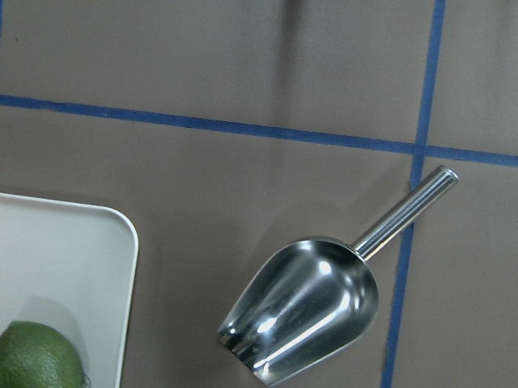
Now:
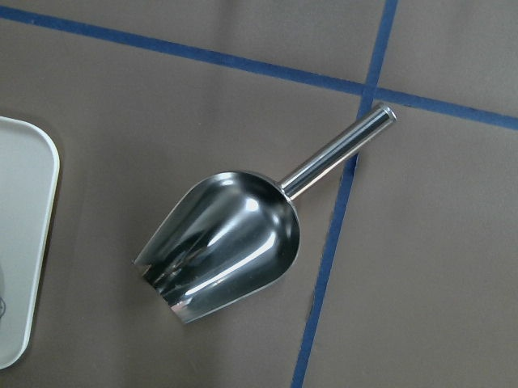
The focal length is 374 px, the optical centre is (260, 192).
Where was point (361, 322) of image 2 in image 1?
[436, 370]
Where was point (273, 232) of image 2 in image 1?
[346, 293]
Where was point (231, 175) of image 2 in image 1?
[306, 242]
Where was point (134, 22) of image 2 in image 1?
[198, 107]
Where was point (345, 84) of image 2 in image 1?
[396, 145]
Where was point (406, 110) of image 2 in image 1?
[456, 163]
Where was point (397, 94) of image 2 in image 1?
[446, 150]
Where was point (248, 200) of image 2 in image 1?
[321, 264]
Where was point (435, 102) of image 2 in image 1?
[482, 154]
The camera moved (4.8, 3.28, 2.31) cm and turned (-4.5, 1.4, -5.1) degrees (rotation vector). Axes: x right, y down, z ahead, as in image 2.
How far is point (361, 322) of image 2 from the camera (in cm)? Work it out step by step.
In image 1: (436, 370)
Lens distortion: small
Corrected for the turn = (436, 370) rotated by (4.5, -1.4, 5.1) degrees = (405, 347)
Disparity in x = 405 − 361 = 44 px
Pixels from centre = 405 − 260 = 145 px
Depth = (focal length × move right − pixels from centre × move ahead) ÷ disparity = (374 × 4.8 − 145 × 2.31) ÷ 44 = (1795.2 − 334.95) ÷ 44 = 1460.25 ÷ 44 = 33.2 cm
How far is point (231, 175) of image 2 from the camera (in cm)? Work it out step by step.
In image 1: (306, 242)
Lens distortion: small
Corrected for the turn = (306, 242) rotated by (4.5, -1.4, 5.1) degrees = (293, 216)
Disparity in x = 293 − 231 = 62 px
Pixels from centre = 293 − 260 = 33 px
Depth = (focal length × move right − pixels from centre × move ahead) ÷ disparity = (374 × 4.8 − 33 × 2.31) ÷ 62 = (1795.2 − 76.23) ÷ 62 = 1718.97 ÷ 62 = 27.7 cm
